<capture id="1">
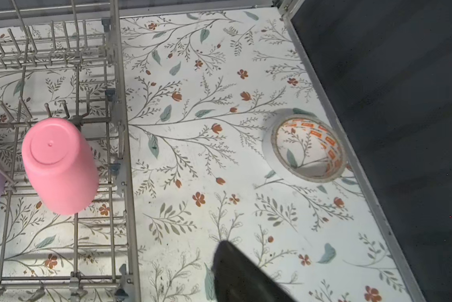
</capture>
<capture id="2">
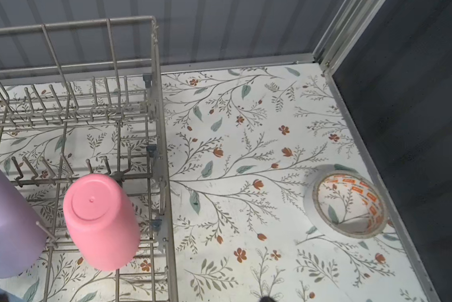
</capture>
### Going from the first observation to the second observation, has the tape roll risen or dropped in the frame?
dropped

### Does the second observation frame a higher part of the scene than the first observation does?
yes

